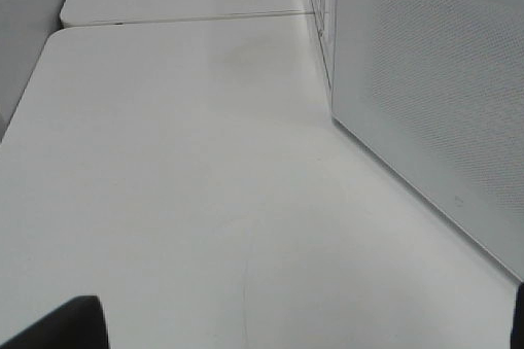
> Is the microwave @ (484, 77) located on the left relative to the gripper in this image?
no
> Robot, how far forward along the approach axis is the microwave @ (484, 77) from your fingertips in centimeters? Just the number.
26
